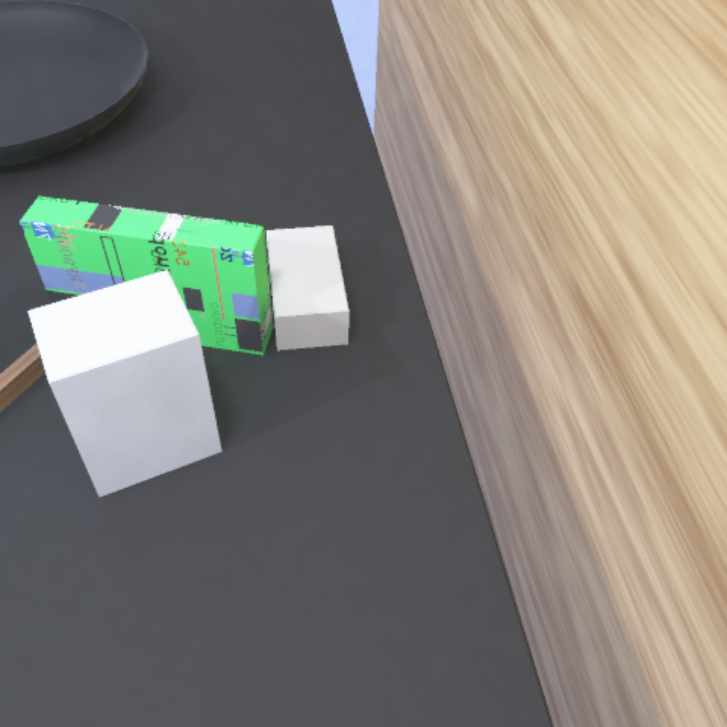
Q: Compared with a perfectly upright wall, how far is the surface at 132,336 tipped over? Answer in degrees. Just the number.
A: 90
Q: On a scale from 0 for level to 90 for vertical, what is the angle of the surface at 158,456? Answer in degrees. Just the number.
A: 90
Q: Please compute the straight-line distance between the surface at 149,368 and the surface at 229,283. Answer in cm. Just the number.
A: 8.5
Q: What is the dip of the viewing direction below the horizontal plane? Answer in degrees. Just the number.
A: 48
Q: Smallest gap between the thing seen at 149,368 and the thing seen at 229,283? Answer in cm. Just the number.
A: 3.2
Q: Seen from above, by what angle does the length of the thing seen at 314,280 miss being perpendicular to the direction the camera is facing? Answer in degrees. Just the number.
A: 82
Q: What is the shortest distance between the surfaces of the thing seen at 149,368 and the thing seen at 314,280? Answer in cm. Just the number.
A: 5.2
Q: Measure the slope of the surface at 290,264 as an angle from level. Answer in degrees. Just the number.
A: 0
